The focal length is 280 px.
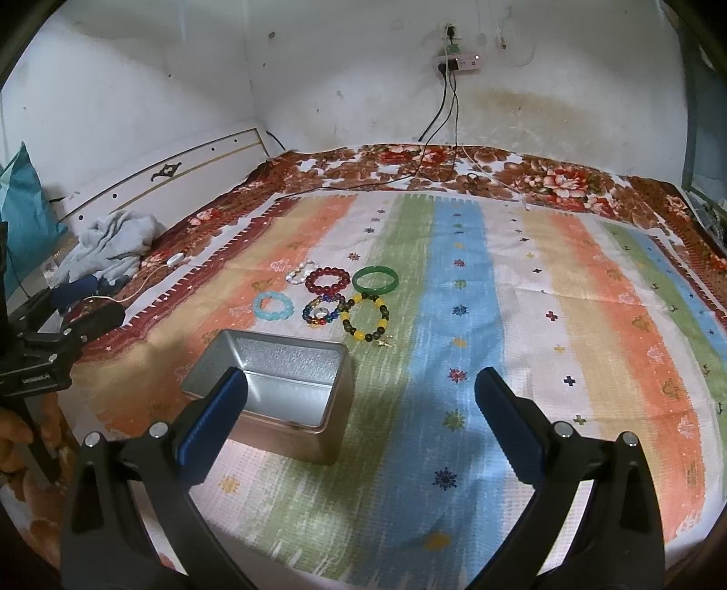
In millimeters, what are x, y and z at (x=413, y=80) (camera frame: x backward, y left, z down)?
(-873, -201, -864)

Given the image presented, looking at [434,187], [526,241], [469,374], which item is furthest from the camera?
[434,187]

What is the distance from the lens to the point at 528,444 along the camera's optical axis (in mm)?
63

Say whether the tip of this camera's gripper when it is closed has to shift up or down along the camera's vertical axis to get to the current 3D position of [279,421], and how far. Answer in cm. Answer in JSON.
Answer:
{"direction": "down", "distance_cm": 5.9}

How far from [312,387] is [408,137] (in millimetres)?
1101

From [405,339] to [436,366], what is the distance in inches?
2.17

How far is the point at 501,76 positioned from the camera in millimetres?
729

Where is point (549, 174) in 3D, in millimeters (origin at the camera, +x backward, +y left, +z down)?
(-757, -653, -419)

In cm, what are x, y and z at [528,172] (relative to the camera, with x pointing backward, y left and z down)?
(-79.2, -58.3, -43.0)

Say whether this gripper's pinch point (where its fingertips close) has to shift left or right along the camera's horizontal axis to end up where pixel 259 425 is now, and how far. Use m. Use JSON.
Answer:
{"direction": "left", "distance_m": 0.085}

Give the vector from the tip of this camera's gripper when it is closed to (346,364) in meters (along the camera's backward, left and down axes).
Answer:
(-0.111, 0.016, 0.026)

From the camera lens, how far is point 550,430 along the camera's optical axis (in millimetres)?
61

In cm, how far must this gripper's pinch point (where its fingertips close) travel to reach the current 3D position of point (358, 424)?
15.0

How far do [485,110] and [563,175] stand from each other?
398mm

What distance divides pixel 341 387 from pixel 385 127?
1.147 m

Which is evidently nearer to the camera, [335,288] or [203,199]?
[335,288]

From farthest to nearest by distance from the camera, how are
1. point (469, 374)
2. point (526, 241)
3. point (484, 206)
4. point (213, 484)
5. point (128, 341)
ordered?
point (484, 206), point (526, 241), point (128, 341), point (469, 374), point (213, 484)

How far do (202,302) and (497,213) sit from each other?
687 millimetres

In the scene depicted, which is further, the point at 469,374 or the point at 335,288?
the point at 335,288

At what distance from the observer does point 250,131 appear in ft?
3.672

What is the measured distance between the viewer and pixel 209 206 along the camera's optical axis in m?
0.864

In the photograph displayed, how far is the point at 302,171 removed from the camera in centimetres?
101.3

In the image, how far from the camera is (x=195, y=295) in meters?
0.451

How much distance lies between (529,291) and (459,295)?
0.118m

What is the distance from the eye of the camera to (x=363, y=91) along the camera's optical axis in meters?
0.964

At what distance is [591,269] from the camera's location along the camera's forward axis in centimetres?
40.8
